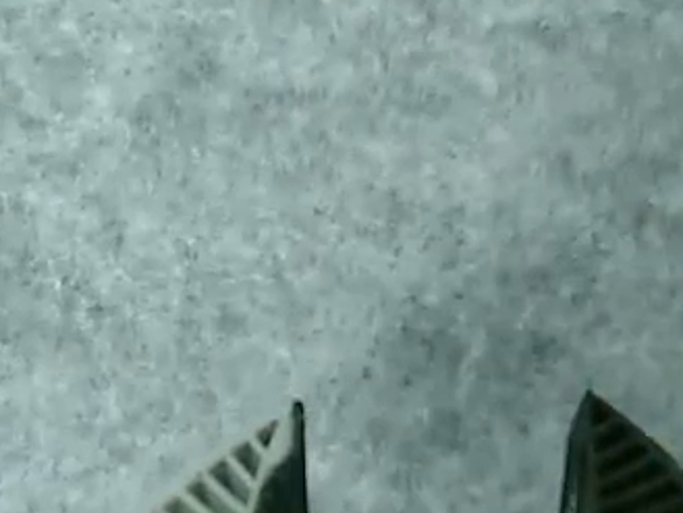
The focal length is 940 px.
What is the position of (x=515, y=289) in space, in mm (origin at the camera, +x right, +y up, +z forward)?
(27, -5, 144)

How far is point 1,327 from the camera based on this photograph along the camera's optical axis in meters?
0.15

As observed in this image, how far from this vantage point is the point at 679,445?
0.14 m

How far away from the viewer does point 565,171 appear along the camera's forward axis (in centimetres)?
14.5

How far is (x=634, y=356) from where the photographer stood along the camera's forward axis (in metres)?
0.14

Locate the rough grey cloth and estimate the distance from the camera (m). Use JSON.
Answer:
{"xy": [414, 77], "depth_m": 0.146}

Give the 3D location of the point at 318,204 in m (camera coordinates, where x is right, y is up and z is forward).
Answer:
(-0.003, 0.008, 0.146)

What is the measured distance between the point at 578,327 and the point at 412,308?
2.6 centimetres

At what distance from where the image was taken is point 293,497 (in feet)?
0.39

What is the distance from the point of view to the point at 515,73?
0.15 meters

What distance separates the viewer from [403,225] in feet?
0.48

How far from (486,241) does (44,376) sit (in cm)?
7.1

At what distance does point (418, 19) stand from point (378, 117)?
0.64 inches

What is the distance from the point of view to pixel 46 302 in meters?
0.15
